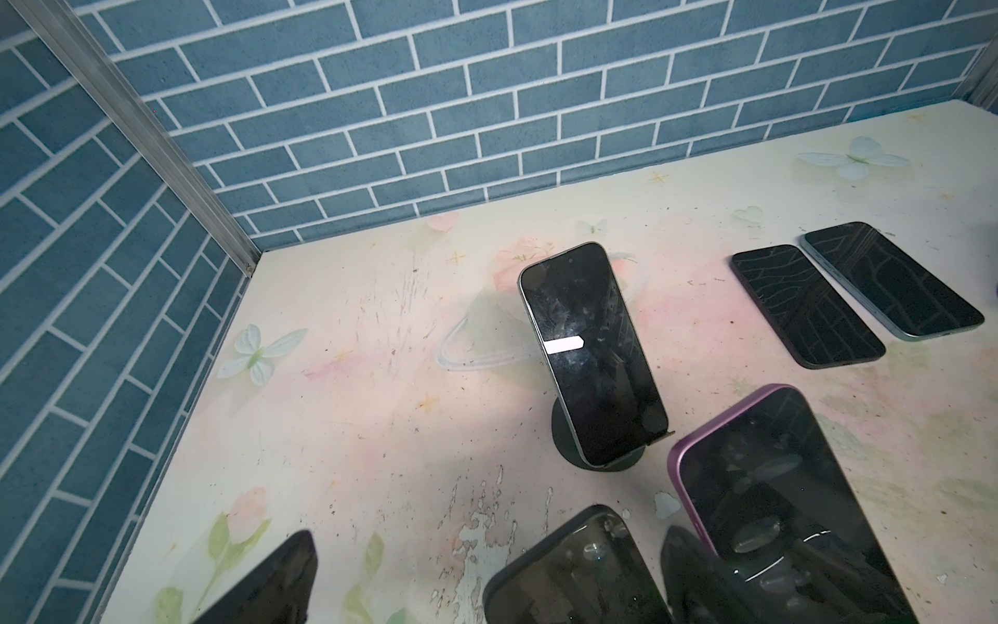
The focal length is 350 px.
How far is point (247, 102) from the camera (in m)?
0.478
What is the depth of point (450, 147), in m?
0.547
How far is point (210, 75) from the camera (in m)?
0.452
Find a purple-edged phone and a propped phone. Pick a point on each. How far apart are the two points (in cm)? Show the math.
Purple-edged phone: at (771, 503), depth: about 15.5 cm
Propped phone: at (577, 310), depth: about 25.9 cm
Difference in the image plane: about 10.6 cm
Depth difference = 25.9 - 15.5 = 10.4 cm
Total distance = sqrt(difference in the image plane^2 + depth difference^2) = sqrt(10.6^2 + 10.4^2) = 14.8 cm
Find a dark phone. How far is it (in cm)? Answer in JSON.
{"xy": [826, 336], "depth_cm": 33.4}
